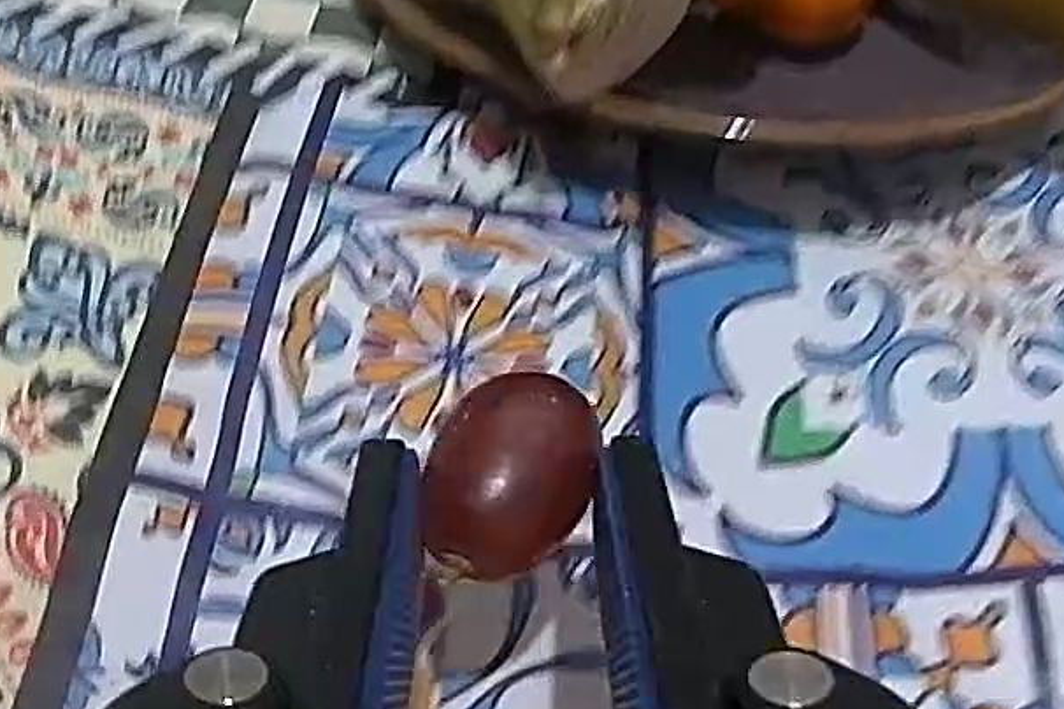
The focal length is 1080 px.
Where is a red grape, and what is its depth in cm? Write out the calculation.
Pixel: (517, 450)
Endpoints: (462, 570), (558, 378)
Apparent size = √((558 − 462)² + (570 − 378)²) = 215 px
Real size ≈ 2.5 cm
Depth = focal length × real size ÷ apparent size = 1080 × 2.5 ÷ 215 = 12.6 cm
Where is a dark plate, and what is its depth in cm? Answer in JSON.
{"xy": [917, 78], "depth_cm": 23.0}
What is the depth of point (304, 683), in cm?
8.0
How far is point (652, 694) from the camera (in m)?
0.08
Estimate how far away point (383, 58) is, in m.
0.23
